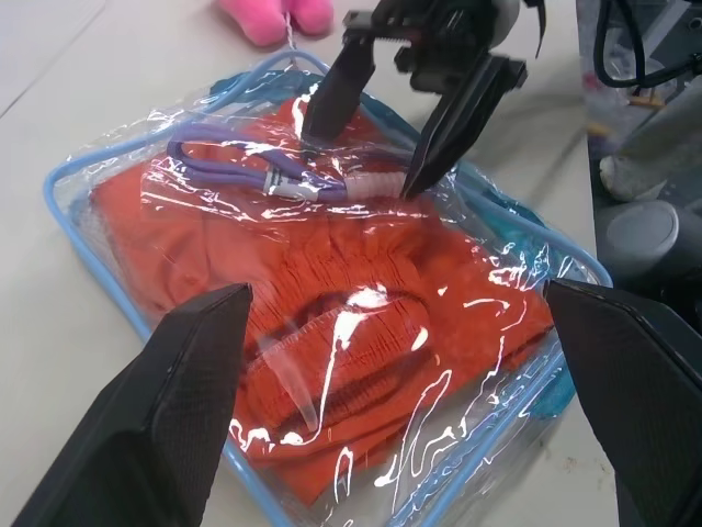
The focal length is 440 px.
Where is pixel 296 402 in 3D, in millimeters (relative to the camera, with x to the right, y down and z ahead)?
(-22, 55, 174)

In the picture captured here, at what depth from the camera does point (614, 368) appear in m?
0.075

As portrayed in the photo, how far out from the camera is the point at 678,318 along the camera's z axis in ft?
0.231

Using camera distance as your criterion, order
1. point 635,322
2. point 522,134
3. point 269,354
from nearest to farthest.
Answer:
point 635,322, point 269,354, point 522,134

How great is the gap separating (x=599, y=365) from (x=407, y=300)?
0.405 ft

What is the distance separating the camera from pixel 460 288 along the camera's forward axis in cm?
21.2

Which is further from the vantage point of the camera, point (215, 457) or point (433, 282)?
point (433, 282)

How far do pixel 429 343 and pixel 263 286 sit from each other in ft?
0.261

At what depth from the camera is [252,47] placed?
33.2 centimetres

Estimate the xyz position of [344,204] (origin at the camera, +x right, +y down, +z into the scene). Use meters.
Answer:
(-0.003, -0.032, 0.227)

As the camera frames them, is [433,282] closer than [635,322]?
No

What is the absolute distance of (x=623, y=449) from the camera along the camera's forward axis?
7.2cm

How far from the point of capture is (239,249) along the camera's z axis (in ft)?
0.686

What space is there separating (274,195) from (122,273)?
0.085 meters

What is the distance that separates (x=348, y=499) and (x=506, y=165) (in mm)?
218

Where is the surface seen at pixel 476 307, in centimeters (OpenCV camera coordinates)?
(6.0, 2.1, 20.7)

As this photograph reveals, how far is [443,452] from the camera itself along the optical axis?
188 millimetres

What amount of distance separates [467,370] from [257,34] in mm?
290

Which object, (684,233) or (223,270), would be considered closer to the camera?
(223,270)

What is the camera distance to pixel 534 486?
0.622 feet

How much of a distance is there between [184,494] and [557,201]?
268 mm

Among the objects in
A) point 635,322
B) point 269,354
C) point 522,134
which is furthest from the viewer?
point 522,134

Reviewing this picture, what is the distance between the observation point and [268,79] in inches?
11.45
